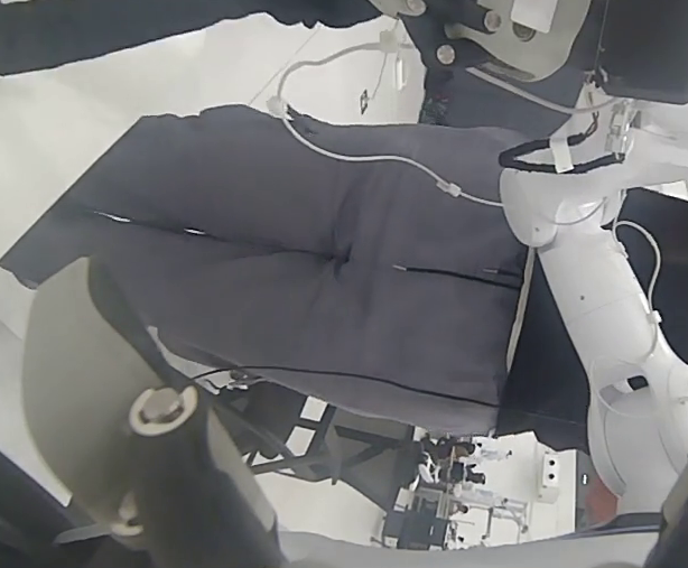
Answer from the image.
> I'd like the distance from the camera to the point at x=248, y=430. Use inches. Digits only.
67.3
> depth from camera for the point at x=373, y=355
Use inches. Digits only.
30.0
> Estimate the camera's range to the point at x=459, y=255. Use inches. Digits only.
28.7
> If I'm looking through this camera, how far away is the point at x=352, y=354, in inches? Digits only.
30.4
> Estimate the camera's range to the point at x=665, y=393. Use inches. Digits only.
18.4
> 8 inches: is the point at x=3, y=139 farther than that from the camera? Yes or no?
yes
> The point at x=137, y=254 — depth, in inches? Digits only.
38.0
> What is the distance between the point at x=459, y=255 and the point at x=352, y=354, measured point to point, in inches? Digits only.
8.0
